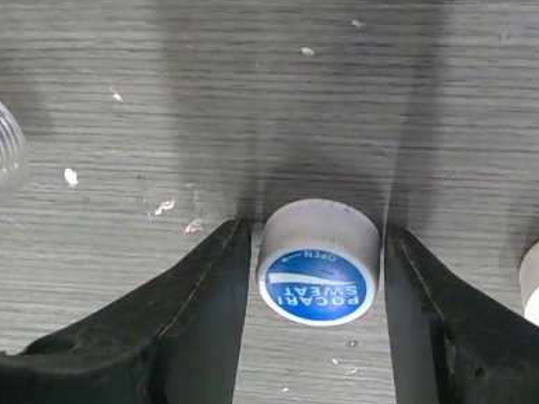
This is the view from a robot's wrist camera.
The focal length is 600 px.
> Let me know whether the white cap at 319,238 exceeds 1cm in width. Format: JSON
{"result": true}
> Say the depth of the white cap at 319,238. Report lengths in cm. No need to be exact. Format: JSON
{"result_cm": 14}
